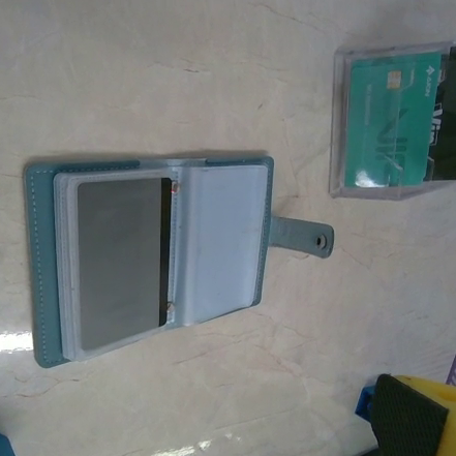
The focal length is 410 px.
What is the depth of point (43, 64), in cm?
17.4
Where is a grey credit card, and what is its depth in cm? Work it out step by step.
Position in the image: (120, 264)
Opposite edges: (124, 180), (124, 338)
Apparent size = 338 − 180 = 158 px
Physical size ≈ 8.6 cm
Distance from the camera = focal length × physical size ÷ apparent size = 410 × 8.6 ÷ 158 = 22.3 cm
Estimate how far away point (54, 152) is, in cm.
18.6
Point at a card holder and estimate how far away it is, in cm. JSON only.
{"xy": [149, 264], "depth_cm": 21.9}
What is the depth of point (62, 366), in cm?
21.8
